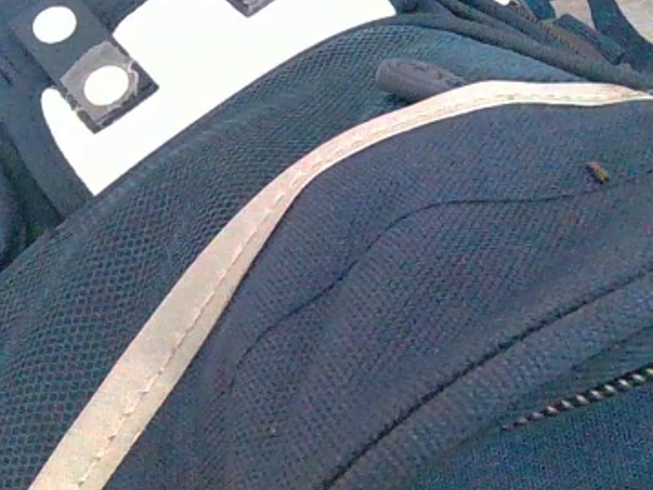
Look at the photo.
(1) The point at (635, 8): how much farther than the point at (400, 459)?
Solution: 31.7 cm
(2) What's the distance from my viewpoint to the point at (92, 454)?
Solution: 12.0 cm
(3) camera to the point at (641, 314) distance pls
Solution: 8.3 cm
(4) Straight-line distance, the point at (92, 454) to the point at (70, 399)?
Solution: 1.4 cm
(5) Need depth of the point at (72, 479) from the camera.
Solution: 11.8 cm
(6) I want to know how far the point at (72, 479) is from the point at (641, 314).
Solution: 9.2 cm
